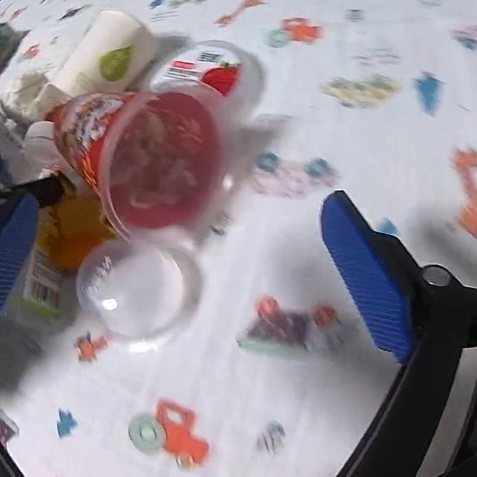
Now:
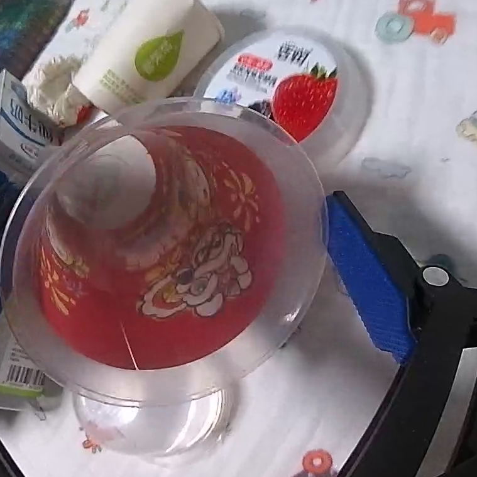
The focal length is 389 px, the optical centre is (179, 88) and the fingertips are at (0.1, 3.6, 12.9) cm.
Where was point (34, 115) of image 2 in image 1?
[10, 116]
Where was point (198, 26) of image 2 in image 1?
[143, 43]
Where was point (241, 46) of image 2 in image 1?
[172, 57]
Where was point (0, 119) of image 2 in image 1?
out of view
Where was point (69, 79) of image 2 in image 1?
[39, 88]
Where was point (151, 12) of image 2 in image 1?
[111, 31]
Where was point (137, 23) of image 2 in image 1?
[101, 39]
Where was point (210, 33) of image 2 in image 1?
[150, 49]
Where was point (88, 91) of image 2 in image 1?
[65, 87]
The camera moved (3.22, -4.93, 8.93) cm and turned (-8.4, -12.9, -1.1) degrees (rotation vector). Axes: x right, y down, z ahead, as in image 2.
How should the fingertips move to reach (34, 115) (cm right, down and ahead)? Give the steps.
Same point in image 1: (10, 116)
Lens distortion: too large to triangulate
Depth by eye ≈ 28.6 cm
Right of the camera ≈ -11.2 cm
Down from the camera ≈ 2.1 cm
From the fingertips = (right, down, depth) − fingertips = (-11.2, 2.1, 28.6) − (0.1, 3.6, 12.9) = (-11.3, -1.5, 15.7) cm
Between the fingers? no
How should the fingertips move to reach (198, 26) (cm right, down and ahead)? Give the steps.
Same point in image 1: (143, 43)
Lens distortion: small
With the camera's turn undone = (143, 43) rotated by (8.4, 12.9, 1.1) degrees = (233, -17)
Disparity in y = -17 − 26 = -43 px
Pixels from centre = -17 − 88 = -105 px
Depth = (focal length × move down − pixels from centre × move ahead) ÷ disparity = (389 × (-4.93) − (-105) × 8.93) ÷ (-43) = (-1917.77 − (-937.65)) ÷ (-43) = -980.12 ÷ (-43) = 22.8 cm
Right of the camera = (x − centre x) × depth ÷ focal length = (198 − 179) × 22.8 ÷ 389 = 1.1 cm
Down from the camera = (y − centre y) × depth ÷ focal length = (26 − 88) × 22.8 ÷ 389 = -3.6 cm
From the fingertips = (right, down, depth) − fingertips = (1.1, -3.6, 22.8) − (0.1, 3.6, 12.9) = (1.0, -7.2, 9.9) cm
Between the fingers? no
